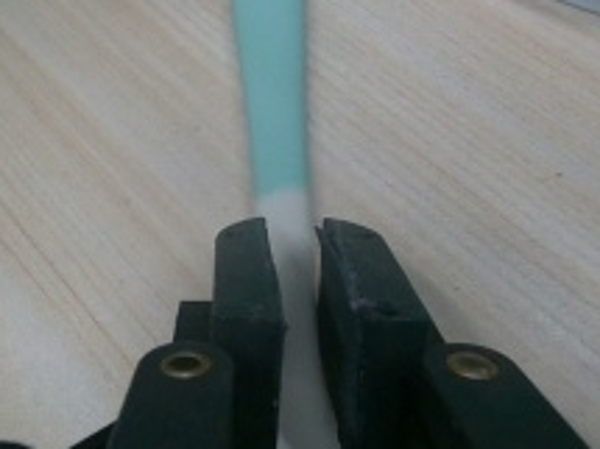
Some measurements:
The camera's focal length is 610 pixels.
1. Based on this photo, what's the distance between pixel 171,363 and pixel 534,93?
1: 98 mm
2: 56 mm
1
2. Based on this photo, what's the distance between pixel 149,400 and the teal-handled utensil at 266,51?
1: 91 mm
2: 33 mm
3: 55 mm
1
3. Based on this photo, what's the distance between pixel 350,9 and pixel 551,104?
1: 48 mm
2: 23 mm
1
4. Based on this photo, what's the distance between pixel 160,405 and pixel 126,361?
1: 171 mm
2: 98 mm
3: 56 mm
3
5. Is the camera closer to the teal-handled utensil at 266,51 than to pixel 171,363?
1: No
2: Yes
1
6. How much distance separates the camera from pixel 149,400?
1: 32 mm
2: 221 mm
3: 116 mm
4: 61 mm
4
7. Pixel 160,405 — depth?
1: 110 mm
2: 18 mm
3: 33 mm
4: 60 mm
4
